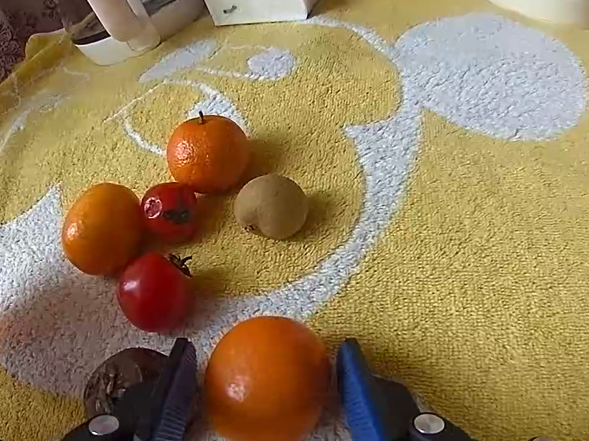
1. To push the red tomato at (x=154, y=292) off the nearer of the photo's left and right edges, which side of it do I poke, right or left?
right
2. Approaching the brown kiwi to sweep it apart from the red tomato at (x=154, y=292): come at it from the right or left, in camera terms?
left
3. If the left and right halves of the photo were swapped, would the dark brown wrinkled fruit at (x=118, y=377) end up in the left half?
no
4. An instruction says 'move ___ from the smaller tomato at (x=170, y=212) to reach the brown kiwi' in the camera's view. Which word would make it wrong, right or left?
left
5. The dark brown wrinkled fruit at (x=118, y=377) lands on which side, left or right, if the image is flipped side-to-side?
right
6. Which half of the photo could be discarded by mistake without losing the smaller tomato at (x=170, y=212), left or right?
right
